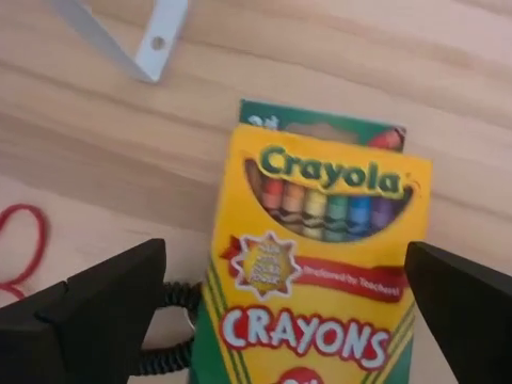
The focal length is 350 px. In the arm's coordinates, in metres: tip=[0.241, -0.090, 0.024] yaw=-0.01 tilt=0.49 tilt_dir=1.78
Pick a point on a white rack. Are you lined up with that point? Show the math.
White rack: at (152, 31)
Going straight down, the gripper lands at: (293, 253)
Gap right in the picture: about -0.066 m
Gap up in the picture: about 0.100 m
Picture right, in the arm's axes = (cos(yaw), sin(yaw)) = (cos(-0.01), sin(-0.01)) = (1.000, -0.010)
Picture up, in the arm's axes = (-sin(yaw), cos(yaw)) = (0.010, 1.000)
Move = gap right * picture right + gap up * picture up = -0.066 * (1.000, -0.010) + 0.100 * (0.010, 1.000) = (-0.065, 0.101) m
New position = tip + move = (0.241, -0.090) + (-0.065, 0.101) = (0.176, 0.011) m
Length of the move = sqrt((-0.065)^2 + 0.101^2) = 0.120 m
Lined up (within 0.02 m)? 0.120 >= 0.02, so no
